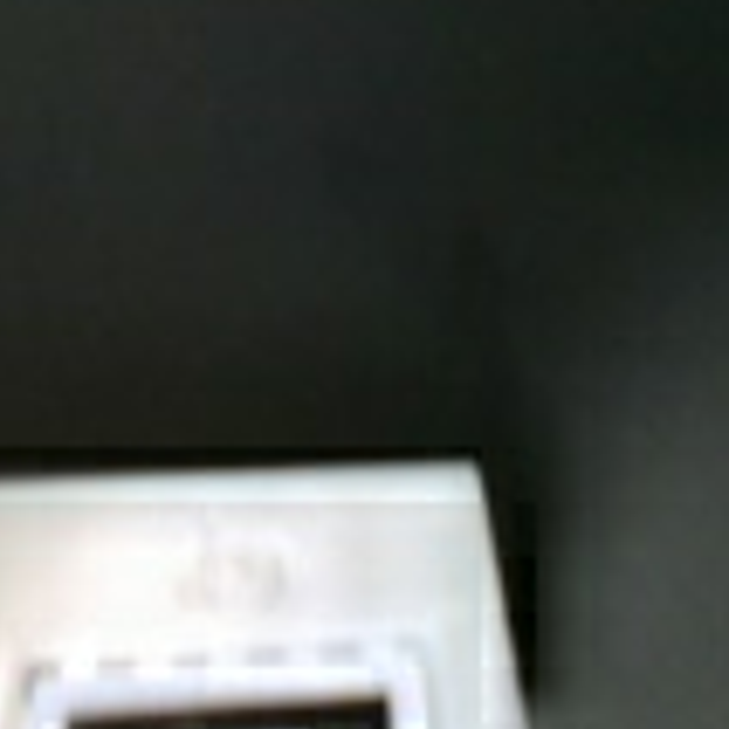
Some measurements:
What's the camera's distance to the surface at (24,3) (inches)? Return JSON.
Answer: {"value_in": 3.2}
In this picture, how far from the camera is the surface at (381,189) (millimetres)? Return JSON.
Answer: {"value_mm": 86}
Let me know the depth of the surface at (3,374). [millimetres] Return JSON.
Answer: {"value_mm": 89}
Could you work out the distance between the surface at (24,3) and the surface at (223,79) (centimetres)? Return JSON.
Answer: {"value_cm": 1.6}
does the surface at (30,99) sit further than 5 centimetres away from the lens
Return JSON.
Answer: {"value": true}
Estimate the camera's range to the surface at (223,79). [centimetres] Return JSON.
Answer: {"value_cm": 8.4}
